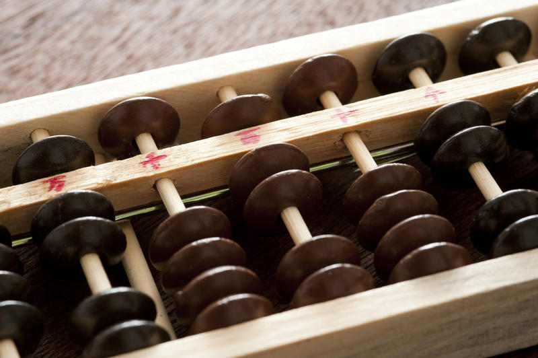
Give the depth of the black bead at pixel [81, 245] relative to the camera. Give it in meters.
About 0.262 meters.
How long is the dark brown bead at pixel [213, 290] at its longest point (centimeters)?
About 1.9 centimeters, I think.
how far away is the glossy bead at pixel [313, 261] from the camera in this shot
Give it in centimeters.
Around 26.1 centimeters.
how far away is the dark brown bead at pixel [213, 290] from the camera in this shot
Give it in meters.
0.254 meters.
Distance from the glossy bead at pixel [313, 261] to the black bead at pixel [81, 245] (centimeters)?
Somewhere around 5.3 centimeters.
